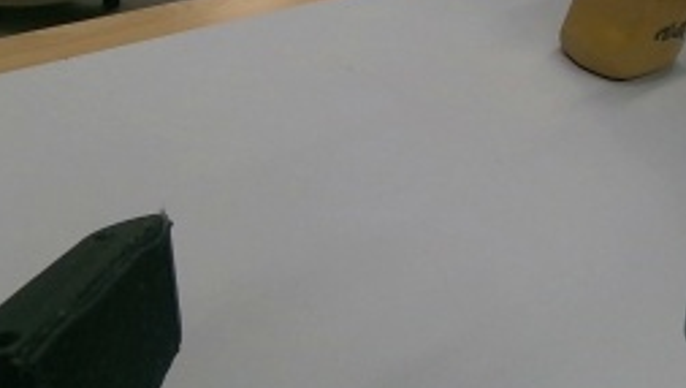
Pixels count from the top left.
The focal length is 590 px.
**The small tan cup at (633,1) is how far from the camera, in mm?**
342 mm

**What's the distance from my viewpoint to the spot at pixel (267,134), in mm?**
325 mm

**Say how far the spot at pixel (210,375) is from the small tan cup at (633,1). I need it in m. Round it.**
0.31 m

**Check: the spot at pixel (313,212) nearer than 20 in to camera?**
Yes

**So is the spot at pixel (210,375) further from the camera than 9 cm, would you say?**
Yes

